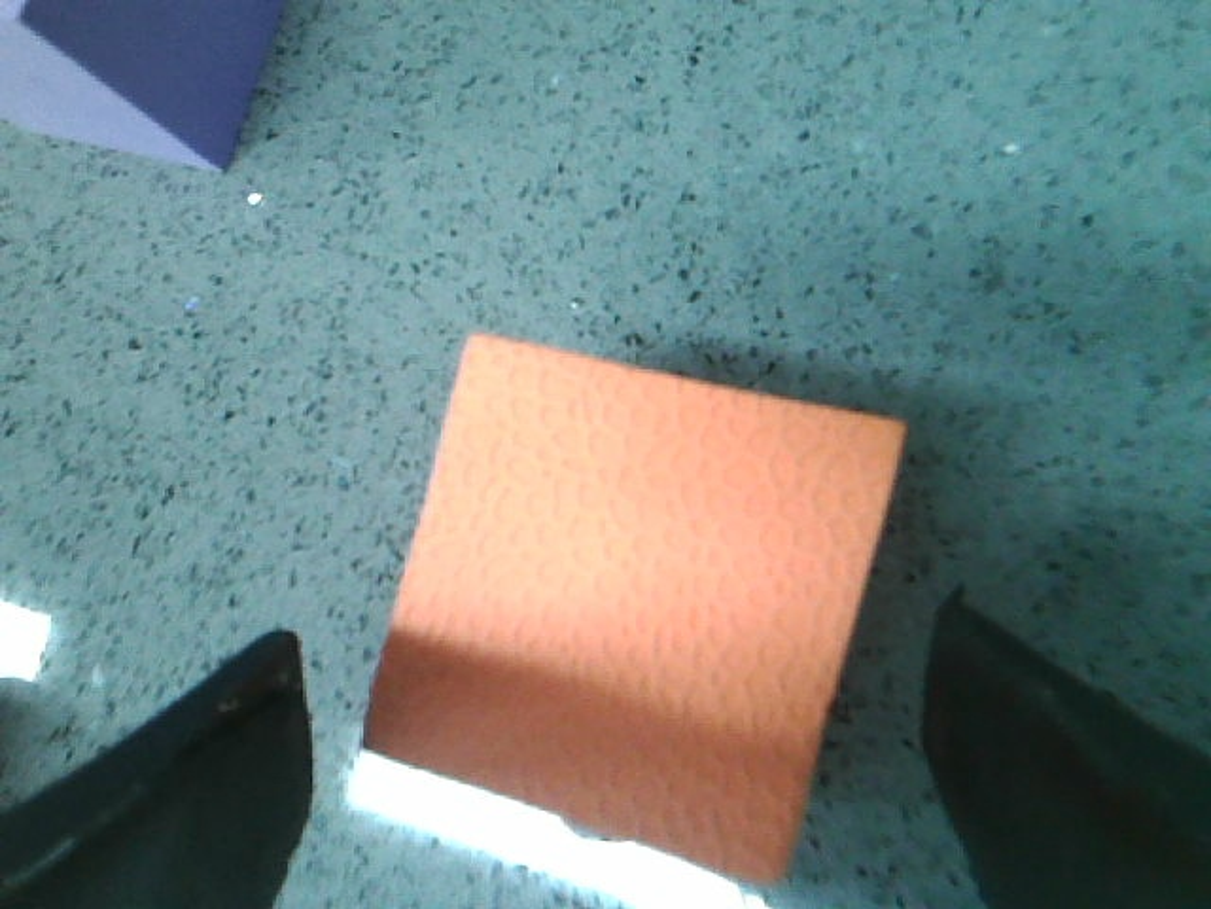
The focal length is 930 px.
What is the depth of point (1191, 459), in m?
0.163
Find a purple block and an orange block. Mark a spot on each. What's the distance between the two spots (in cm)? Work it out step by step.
Purple block: at (144, 76), depth ≈ 18.3 cm
Orange block: at (640, 557), depth ≈ 11.9 cm
Gap in the image plane ≈ 12.7 cm
Depth gap = 18.3 − 11.9 = 6.4 cm
Distance = √(gap in the image plane² + depth gap²) = √(12.7² + 6.4²) = 14.2 cm
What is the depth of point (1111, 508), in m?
0.164
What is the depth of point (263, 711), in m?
0.100
